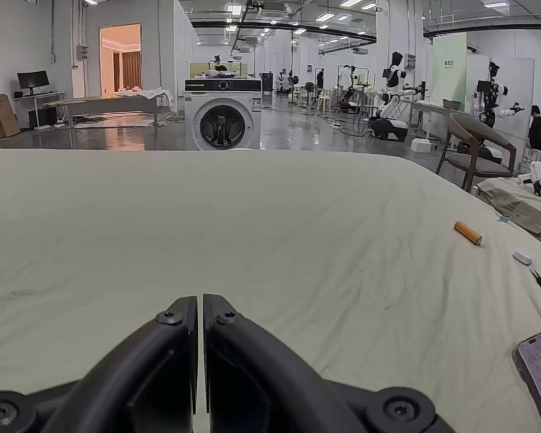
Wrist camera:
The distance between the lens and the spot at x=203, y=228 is 48 cm.
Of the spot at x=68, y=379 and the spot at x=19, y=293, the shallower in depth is the spot at x=68, y=379.
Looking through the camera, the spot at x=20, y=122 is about 383 cm away.
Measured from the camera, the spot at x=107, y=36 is 510 cm away.
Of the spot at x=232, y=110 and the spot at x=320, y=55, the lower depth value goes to the spot at x=232, y=110.
